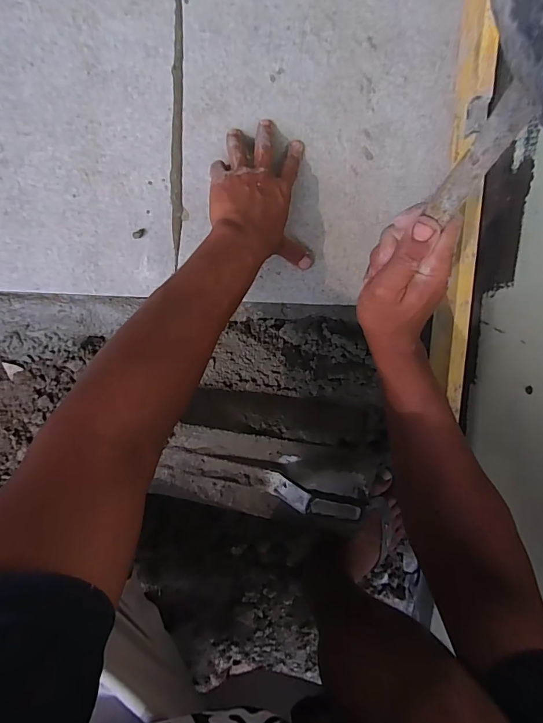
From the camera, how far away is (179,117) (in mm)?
480

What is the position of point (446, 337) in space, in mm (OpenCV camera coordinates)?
(216, -30, 503)

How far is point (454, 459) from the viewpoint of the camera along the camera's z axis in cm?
36.9

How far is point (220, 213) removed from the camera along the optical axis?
40.5 centimetres

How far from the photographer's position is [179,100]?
1.570 feet

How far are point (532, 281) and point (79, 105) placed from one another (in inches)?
21.25

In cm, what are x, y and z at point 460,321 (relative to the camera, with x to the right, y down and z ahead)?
(22.8, -4.8, 49.2)

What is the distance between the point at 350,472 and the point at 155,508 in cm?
30.7

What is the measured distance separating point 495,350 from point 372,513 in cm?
28.7

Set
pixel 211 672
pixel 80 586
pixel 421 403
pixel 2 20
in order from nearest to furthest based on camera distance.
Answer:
1. pixel 80 586
2. pixel 421 403
3. pixel 2 20
4. pixel 211 672

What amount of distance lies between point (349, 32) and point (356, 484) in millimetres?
564

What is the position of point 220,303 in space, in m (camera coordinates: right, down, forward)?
(-0.043, -0.048, 0.343)

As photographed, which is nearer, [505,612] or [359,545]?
[505,612]

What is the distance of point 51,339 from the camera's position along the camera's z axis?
0.509 metres

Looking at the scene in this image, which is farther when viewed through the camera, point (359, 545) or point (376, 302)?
point (359, 545)

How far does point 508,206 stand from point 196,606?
0.754m

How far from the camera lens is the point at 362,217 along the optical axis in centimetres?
51.9

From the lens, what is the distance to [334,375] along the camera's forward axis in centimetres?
55.9

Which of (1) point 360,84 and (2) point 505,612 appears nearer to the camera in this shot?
(2) point 505,612

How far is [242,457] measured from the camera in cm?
50.9

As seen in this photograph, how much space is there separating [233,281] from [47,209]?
277 mm

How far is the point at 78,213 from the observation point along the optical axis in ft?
1.569

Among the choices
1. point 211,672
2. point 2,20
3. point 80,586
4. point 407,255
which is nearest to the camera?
point 80,586
